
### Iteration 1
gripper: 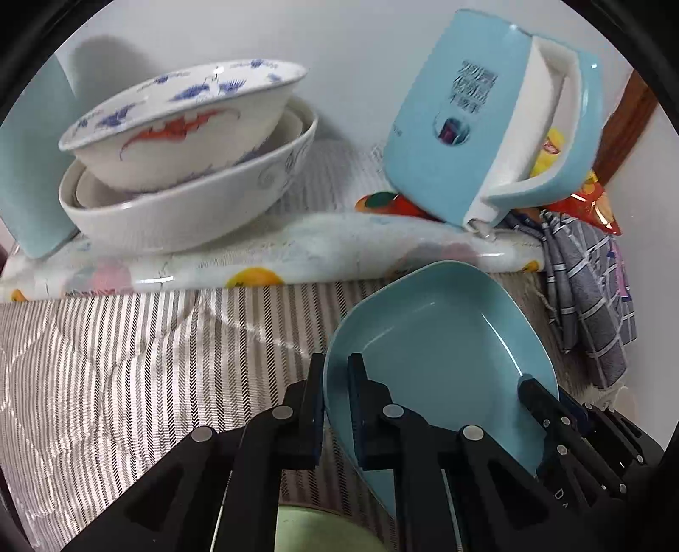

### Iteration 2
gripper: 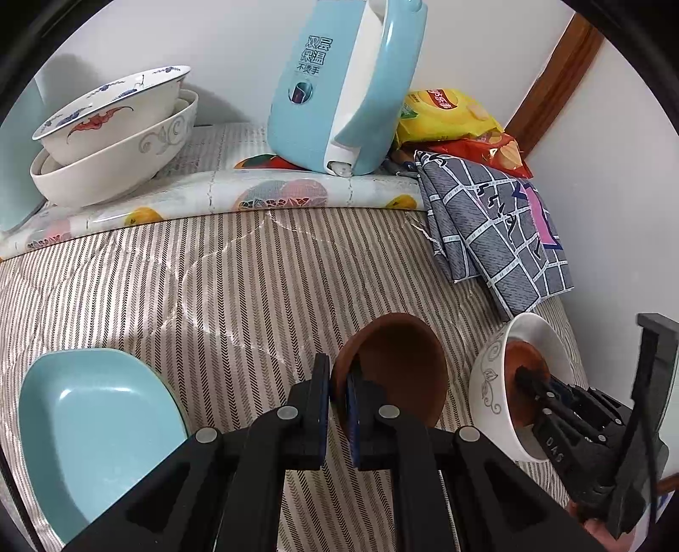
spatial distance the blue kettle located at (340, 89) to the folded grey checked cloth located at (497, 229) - 18.8 cm
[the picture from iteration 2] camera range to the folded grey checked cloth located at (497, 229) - 20.3 cm
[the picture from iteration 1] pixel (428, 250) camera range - 17.3 cm
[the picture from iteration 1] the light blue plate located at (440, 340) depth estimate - 15.2 cm
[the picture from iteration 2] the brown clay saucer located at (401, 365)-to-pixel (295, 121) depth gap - 7.4 cm
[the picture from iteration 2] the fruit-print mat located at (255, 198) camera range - 19.9 cm
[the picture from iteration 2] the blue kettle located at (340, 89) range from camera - 17.3 cm
